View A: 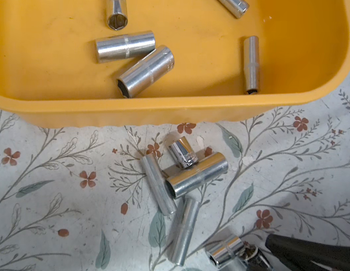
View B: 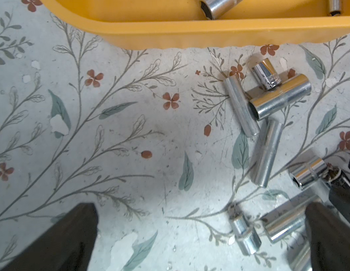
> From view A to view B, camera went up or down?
Down.
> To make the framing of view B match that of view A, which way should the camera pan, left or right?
Right.
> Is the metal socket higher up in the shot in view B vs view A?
Yes.
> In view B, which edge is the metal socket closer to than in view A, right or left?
Right.
